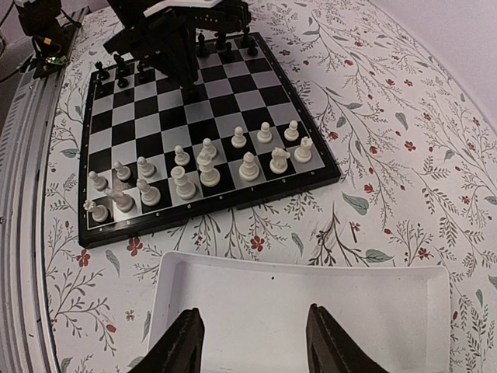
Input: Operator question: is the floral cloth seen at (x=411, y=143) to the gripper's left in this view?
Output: No.
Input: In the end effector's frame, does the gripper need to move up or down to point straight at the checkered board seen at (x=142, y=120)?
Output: Up.
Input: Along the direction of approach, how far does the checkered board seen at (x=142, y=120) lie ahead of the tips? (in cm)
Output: 23.9 cm.
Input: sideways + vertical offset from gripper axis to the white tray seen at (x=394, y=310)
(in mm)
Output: Right 140 mm; down 114 mm.
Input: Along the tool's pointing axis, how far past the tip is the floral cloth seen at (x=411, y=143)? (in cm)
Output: 23.7 cm.
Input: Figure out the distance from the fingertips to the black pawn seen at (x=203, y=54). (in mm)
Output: 359 mm.
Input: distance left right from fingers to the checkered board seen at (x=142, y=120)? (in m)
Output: Left 0.130 m.
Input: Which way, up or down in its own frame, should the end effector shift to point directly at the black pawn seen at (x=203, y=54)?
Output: Up.
